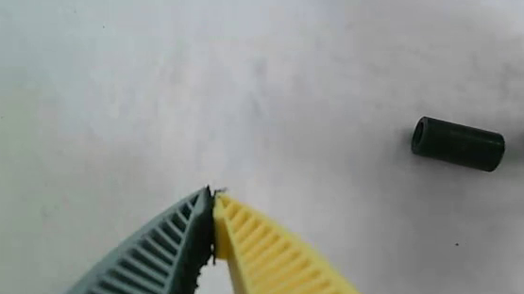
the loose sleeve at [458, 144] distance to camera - 7.3 inches
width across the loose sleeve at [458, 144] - 0.7 inches
